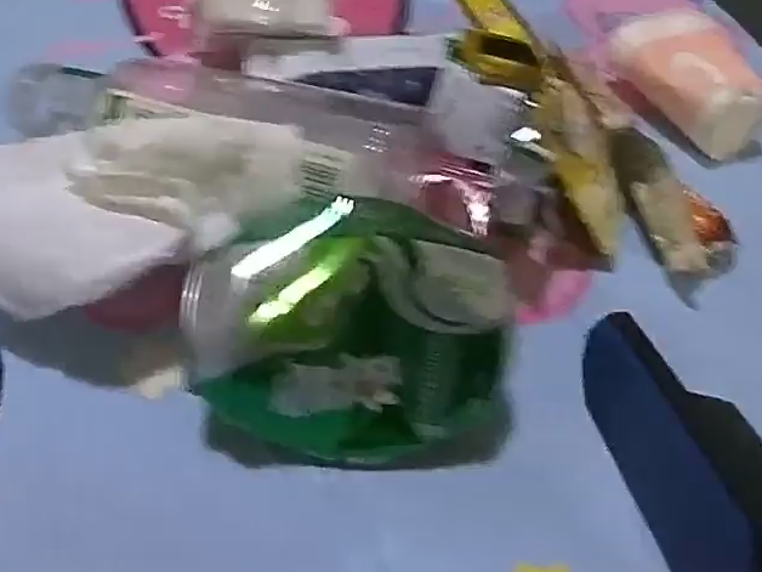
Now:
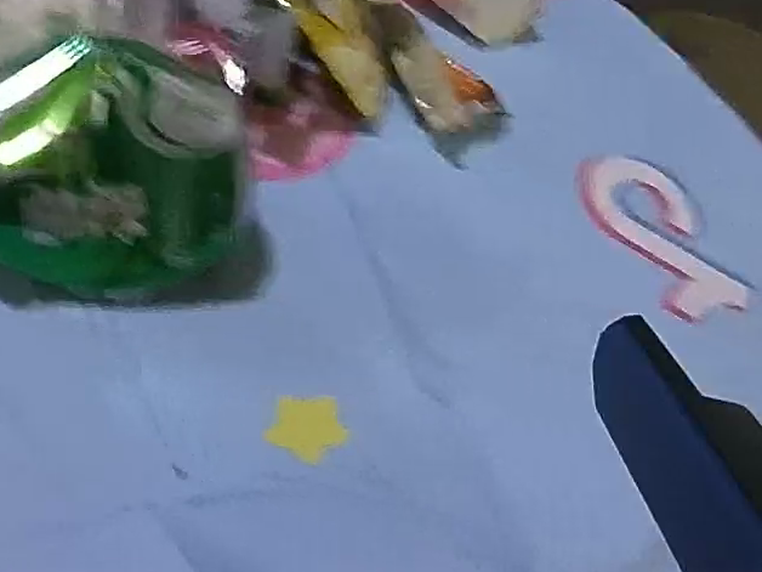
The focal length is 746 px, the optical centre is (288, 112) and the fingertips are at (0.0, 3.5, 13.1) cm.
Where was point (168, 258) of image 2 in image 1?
[418, 427]
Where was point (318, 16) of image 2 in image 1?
[571, 155]
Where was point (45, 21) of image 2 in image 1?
[298, 174]
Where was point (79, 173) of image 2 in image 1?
[335, 346]
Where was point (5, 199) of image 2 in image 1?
[257, 374]
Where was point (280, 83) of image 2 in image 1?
[525, 219]
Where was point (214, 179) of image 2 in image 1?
[480, 357]
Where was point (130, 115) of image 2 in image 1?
[393, 289]
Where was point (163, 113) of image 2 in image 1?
[429, 288]
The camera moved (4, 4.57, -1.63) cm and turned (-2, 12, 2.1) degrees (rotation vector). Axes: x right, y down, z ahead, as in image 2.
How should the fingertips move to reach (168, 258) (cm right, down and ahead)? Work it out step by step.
In image 1: (418, 427)
Lens distortion: too large to triangulate
Estimated depth ≈ 25.6 cm
Right of the camera = (x − centre x) × depth ÷ focal length = (168 − 288) × 25.6 ÷ 746 = -4.1 cm
Down from the camera = (y − centre y) × depth ÷ focal length = (258 − 112) × 25.6 ÷ 746 = 5.0 cm
Offset = (right, down, depth) − fingertips = (-4.1, 5.0, 25.6) − (0.0, 3.5, 13.1) = (-4.1, 1.5, 12.5) cm
Between the fingers? no
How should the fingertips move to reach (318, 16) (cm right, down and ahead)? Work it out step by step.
In image 1: (571, 155)
Lens distortion: small
With the camera's turn undone = (571, 155) rotated by (2, -12, -2.1) degrees = (404, 120)
Shift in y = 120 − 16 = 104 px
Pixels from centre = 120 − 112 = 8 px
Depth = (focal length × move down − pixels from centre × move ahead) ÷ shift = (746 × 4.57 − 8 × (-1.63)) ÷ 104 = (3409.22 − (-13.04)) ÷ 104 = 3422.26 ÷ 104 = 32.9 cm
Right of the camera = (x − centre x) × depth ÷ focal length = (318 − 288) × 32.9 ÷ 746 = 1.3 cm
Down from the camera = (y − centre y) × depth ÷ focal length = (16 − 112) × 32.9 ÷ 746 = -4.2 cm
Offset = (right, down, depth) − fingertips = (1.3, -4.2, 32.9) − (0.0, 3.5, 13.1) = (1.3, -7.7, 19.8) cm
Between the fingers? no
